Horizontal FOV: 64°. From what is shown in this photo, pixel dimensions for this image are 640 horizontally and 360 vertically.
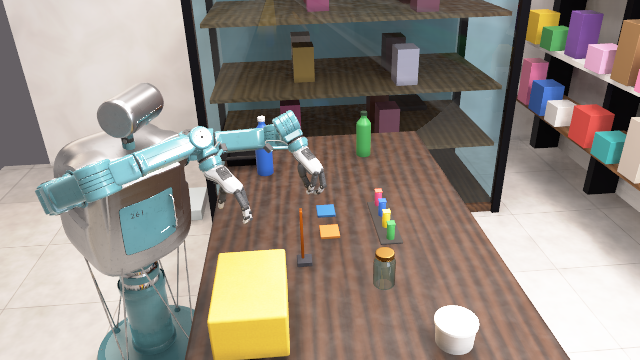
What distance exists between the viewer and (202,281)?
162.8 cm

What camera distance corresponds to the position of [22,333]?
8.251 ft

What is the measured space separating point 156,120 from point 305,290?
9.923ft

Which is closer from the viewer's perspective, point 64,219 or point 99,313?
point 64,219

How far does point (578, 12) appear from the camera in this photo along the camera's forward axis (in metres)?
3.01

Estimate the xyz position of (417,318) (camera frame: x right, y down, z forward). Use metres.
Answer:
(0.278, 0.394, 1.452)

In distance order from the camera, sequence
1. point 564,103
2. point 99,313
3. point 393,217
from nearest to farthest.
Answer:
point 393,217, point 99,313, point 564,103

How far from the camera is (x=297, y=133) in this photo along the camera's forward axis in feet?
5.07

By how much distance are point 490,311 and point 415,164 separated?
1.00 metres

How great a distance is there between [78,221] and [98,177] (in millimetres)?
442

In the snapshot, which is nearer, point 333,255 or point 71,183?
point 71,183

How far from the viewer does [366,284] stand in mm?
1593

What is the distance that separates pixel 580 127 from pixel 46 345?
307.2 centimetres

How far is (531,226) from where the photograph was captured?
3.26 meters

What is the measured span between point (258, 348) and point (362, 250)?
572 mm

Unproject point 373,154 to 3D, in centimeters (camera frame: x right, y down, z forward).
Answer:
(25.9, -12.4, 247.1)

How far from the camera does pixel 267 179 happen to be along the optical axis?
2261 mm

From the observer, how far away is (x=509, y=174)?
3921 millimetres

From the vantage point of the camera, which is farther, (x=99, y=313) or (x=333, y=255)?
(x=99, y=313)

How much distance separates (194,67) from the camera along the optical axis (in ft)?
9.27

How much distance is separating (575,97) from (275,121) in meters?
3.05

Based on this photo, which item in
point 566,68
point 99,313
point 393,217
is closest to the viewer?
point 393,217

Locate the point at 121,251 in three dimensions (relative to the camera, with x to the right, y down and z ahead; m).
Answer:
(-0.652, 0.235, 1.674)
